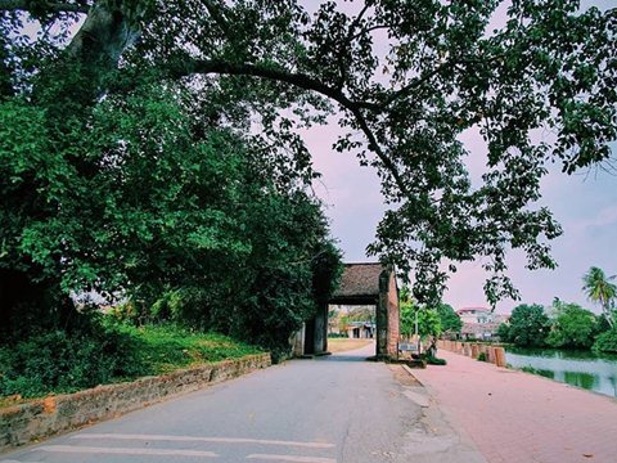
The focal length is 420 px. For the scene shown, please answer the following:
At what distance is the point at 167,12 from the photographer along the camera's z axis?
8.33m

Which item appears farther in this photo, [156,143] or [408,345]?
[408,345]

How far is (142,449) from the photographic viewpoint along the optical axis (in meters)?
4.83

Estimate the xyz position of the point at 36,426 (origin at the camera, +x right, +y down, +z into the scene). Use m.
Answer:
(-3.27, 2.34, 5.02)

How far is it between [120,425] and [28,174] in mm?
3711

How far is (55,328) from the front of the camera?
6838 mm

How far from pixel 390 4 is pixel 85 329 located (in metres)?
7.54

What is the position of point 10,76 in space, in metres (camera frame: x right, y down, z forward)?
(-4.55, -2.37, 6.39)

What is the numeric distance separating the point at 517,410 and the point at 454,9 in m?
7.68

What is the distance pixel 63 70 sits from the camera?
6.23 m

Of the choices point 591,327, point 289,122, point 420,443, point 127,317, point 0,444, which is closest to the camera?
point 0,444

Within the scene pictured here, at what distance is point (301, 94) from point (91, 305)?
6.69 meters

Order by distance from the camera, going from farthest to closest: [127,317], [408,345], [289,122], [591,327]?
[591,327] → [408,345] → [127,317] → [289,122]

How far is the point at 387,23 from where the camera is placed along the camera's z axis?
23.8 ft

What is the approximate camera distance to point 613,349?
4542 cm

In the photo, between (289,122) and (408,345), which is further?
(408,345)

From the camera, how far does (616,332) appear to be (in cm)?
4571

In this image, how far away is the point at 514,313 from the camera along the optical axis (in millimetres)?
66263

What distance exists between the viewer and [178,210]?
6.55 meters

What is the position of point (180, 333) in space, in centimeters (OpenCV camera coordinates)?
(-477, 380, 1564)

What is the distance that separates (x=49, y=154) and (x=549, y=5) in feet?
22.3

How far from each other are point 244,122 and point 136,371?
20.9ft

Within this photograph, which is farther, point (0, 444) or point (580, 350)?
point (580, 350)
